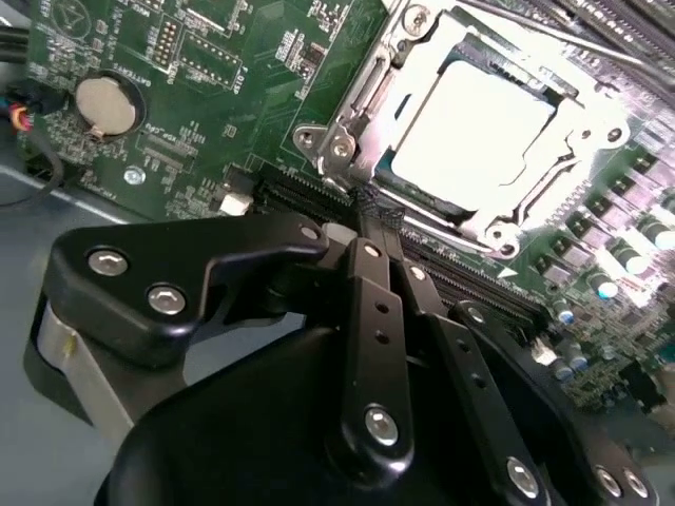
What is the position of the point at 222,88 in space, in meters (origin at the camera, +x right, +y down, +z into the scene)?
(-0.039, -0.056, 0.144)

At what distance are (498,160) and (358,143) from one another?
1.94 inches

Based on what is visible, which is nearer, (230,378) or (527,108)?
(230,378)

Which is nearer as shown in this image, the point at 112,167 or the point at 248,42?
the point at 248,42

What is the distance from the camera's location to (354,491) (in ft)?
0.198

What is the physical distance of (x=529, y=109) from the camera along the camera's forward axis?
135 mm

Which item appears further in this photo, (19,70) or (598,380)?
(598,380)

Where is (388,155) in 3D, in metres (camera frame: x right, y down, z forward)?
(0.019, -0.034, 0.149)

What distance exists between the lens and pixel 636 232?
0.545 ft

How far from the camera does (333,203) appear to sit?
16.5 cm

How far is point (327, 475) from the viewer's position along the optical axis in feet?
0.199

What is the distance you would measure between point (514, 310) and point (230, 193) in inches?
5.22

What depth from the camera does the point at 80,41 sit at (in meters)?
0.138

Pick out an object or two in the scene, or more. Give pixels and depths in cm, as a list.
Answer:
- cpu cover (348,127): 14.4 cm

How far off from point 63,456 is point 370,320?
25.8 centimetres

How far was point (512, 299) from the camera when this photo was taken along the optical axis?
0.185m

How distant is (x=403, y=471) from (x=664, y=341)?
0.201 meters

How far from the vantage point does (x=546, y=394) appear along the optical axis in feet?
0.309
